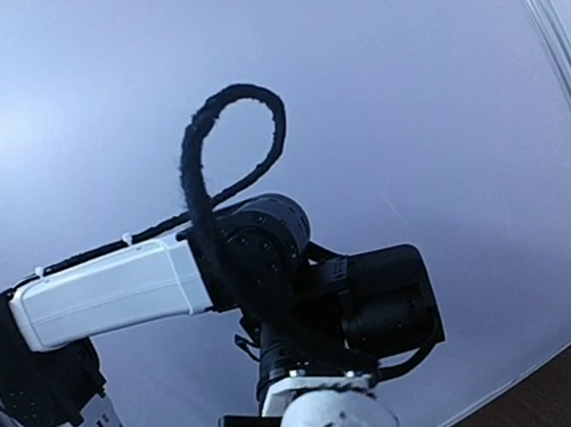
Input: Range to the point at <64, 279>?
Options: 308 mm | 931 mm | 177 mm | 536 mm
Output: 308 mm
Input: How far is the point at <53, 196> away from the point at <142, 212>?
Options: 268 mm | 66 mm | 133 mm | 33 mm
Output: 133 mm
Input: I need to know: is the point at <32, 277> over 100 mm from the camera?
Options: Yes | No
Output: Yes
Input: how about the point at <53, 230>, is it farther than 400 mm from the camera
Options: Yes | No
Output: Yes
